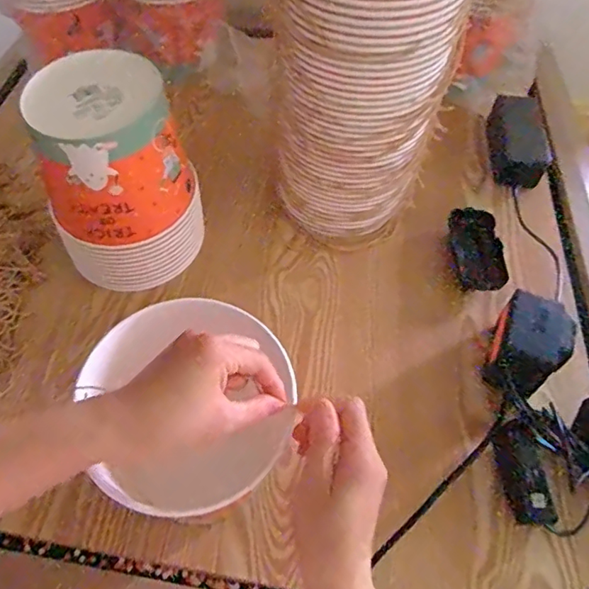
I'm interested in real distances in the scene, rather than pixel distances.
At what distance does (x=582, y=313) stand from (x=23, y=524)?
24.22 inches

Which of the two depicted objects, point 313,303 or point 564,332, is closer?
point 564,332

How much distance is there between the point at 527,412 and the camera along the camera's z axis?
0.497 metres

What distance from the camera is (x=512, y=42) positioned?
2.307 feet

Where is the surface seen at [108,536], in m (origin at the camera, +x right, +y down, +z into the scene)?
(-0.166, 0.213, 0.465)

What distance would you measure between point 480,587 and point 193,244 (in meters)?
0.422

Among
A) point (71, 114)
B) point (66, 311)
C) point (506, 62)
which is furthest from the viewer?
point (506, 62)

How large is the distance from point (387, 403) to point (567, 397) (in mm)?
167

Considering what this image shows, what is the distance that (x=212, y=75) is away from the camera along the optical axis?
2.557ft

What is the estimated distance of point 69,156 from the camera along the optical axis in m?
0.424

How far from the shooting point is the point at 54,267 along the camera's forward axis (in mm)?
592

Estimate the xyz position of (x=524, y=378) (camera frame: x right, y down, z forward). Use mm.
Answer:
(208, 75, 507)

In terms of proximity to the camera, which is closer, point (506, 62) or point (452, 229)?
point (452, 229)

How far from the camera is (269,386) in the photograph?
1.229ft

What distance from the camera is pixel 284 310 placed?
0.584 m

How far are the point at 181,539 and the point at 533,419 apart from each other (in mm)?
326

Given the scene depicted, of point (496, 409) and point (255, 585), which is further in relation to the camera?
point (496, 409)

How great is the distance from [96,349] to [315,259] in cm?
29.5

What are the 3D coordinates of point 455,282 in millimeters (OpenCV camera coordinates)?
(183, -16, 621)

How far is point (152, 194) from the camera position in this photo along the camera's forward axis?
49.0 cm

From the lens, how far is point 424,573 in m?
0.455

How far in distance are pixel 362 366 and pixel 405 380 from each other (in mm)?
44

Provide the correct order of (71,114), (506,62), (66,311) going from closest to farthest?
1. (71,114)
2. (66,311)
3. (506,62)
